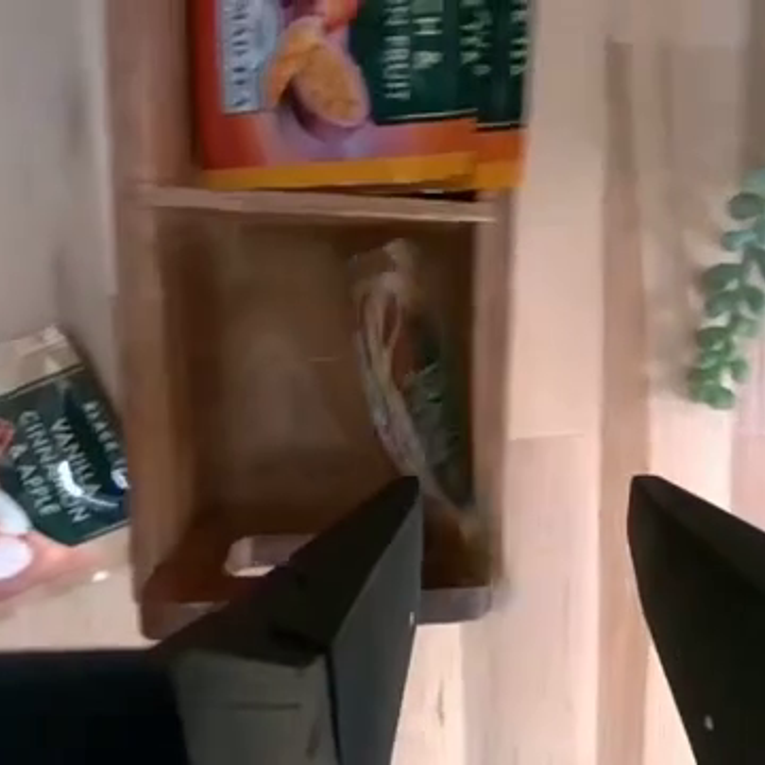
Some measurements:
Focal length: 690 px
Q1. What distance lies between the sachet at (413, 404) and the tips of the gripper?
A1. 4.8 centimeters

